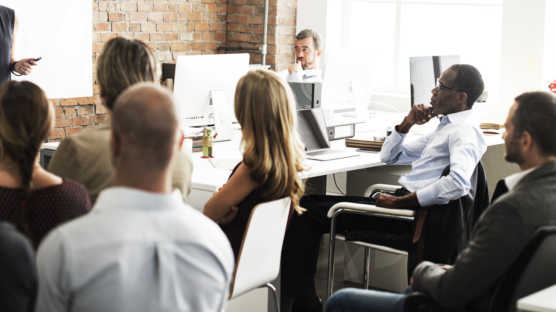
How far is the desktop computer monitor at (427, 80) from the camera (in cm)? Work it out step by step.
Endpoints: (428, 56), (428, 105)
Physical span: about 29.2 cm
Span in pixels = 105 - 56 = 49 px
Focal length: about 700 px
Distance from the camera = focal length * physical span / span in pixels = 700 * 29.2 / 49 = 417.1 cm
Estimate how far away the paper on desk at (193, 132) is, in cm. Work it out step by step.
Endpoints: (180, 128), (203, 129)
Physical span: about 12.9 cm
Span in pixels = sqrt((203 - 180)^2 + (129 - 128)^2) = 23 px
Distance from the camera = focal length * physical span / span in pixels = 700 * 12.9 / 23 = 392.6 cm
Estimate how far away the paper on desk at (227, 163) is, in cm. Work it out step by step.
Endpoints: (208, 159), (241, 160)
Physical span: about 15.4 cm
Span in pixels = sqrt((241 - 208)^2 + (160 - 159)^2) = 33 px
Distance from the camera = focal length * physical span / span in pixels = 700 * 15.4 / 33 = 326.7 cm
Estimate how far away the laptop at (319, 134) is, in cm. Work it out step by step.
Endpoints: (304, 154), (358, 154)
Physical span: about 28.2 cm
Span in pixels = 358 - 304 = 54 px
Distance from the camera = focal length * physical span / span in pixels = 700 * 28.2 / 54 = 365.6 cm
